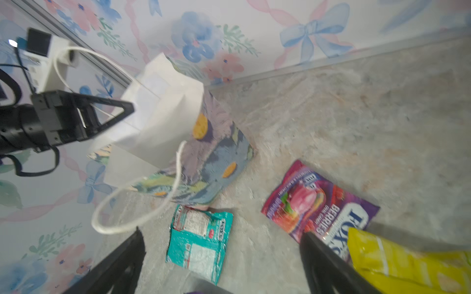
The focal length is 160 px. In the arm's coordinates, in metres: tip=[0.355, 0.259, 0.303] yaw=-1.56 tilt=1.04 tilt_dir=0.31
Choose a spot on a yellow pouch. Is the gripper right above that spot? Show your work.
Yellow pouch: at (398, 270)
Going straight down, the gripper lands at: (289, 242)
Offset right in the picture ≈ 0.138 m
Offset up in the picture ≈ -0.031 m
Picture right, in the arm's axes = (cos(yaw), sin(yaw)) = (cos(-1.56), sin(-1.56)) = (0.011, -1.000)
Picture up, in the arm's axes = (-sin(yaw), cos(yaw)) = (1.000, 0.011)
Move = offset right × picture right + offset up × picture up = 0.138 × (0.011, -1.000) + (-0.031) × (1.000, 0.011) = (-0.029, -0.138) m
Target = tip + move = (0.355, 0.259) + (-0.029, -0.138) = (0.326, 0.121) m
Length of the move = √((-0.029)² + (-0.138)²) = 0.141 m
Lined up (within 0.02 m)? 0.141 ≥ 0.02, so no
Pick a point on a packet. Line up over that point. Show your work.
Packet: at (308, 205)
Going straight down, the gripper lands at: (289, 242)
Offset right in the picture ≈ 0.048 m
Offset up in the picture ≈ 0.054 m
Picture right, in the arm's axes = (cos(yaw), sin(yaw)) = (cos(-1.56), sin(-1.56)) = (0.011, -1.000)
Picture up, in the arm's axes = (-sin(yaw), cos(yaw)) = (1.000, 0.011)
Move = offset right × picture right + offset up × picture up = 0.048 × (0.011, -1.000) + 0.054 × (1.000, 0.011) = (0.055, -0.047) m
Target = tip + move = (0.355, 0.259) + (0.055, -0.047) = (0.410, 0.212) m
Length of the move = √(0.055² + (-0.047)²) = 0.072 m
Lined up to begin with (within 0.02 m)? 0.072 ≥ 0.02, so no
